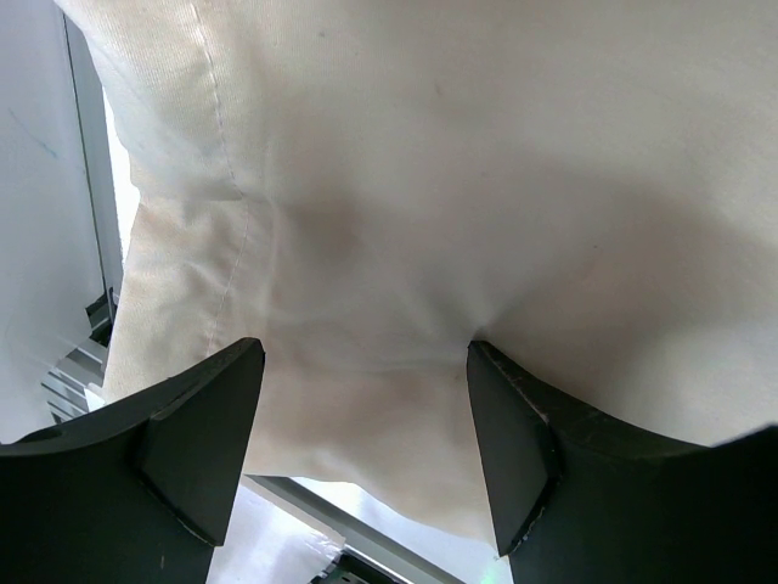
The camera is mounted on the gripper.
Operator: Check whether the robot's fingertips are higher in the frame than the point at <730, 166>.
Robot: No.
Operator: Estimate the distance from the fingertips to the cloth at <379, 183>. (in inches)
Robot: 2 inches.
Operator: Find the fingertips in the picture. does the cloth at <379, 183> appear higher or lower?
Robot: Higher.
